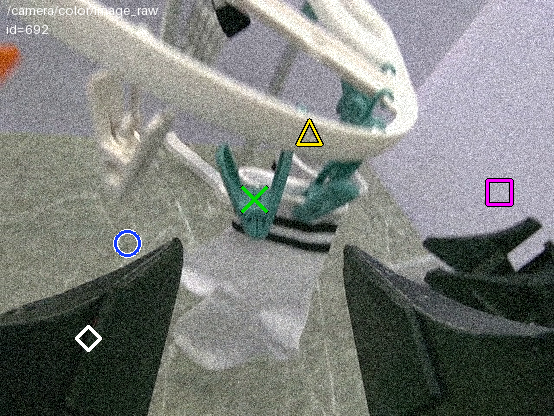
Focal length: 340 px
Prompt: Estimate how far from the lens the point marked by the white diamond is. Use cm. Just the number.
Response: 7.6

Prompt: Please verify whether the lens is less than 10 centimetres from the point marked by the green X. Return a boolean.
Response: False

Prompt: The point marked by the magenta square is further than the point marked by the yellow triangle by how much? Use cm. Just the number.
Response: 65.6

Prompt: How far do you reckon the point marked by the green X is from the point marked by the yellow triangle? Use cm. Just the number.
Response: 6.4

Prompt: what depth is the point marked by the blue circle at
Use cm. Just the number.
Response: 55.0

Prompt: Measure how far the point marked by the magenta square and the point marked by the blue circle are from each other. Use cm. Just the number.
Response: 80.6

